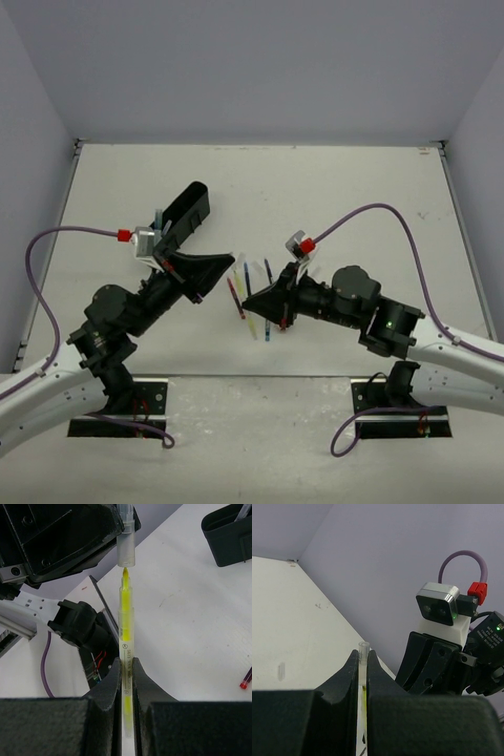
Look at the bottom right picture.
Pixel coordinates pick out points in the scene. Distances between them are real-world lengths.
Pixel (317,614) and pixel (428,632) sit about 0.564 meters from each other.
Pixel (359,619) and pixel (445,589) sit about 0.678 meters from each other.
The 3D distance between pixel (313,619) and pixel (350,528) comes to 0.414 meters.
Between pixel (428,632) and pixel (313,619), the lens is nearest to pixel (428,632).
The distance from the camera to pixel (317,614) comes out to 0.730 meters.
